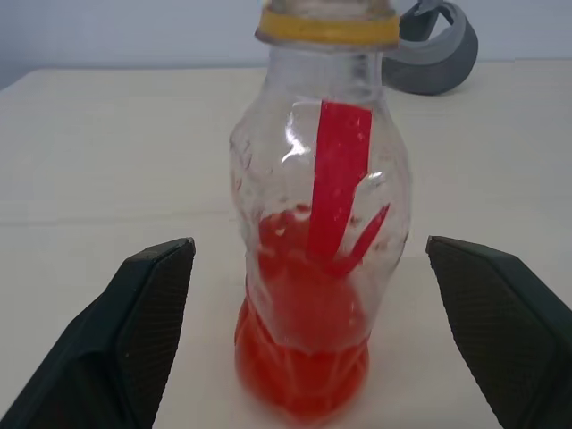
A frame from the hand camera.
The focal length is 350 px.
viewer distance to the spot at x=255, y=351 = 13.6 centimeters
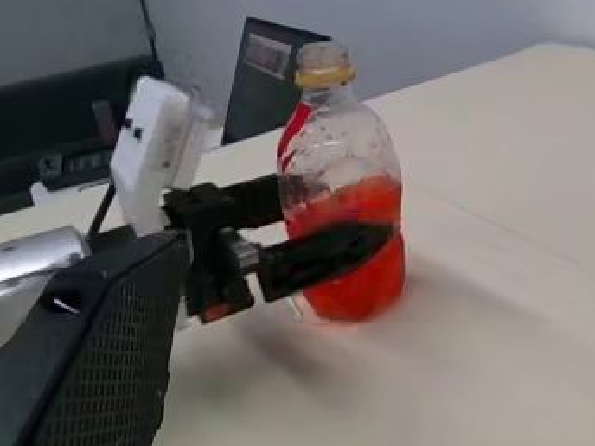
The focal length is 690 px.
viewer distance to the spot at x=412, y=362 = 35.7 centimeters
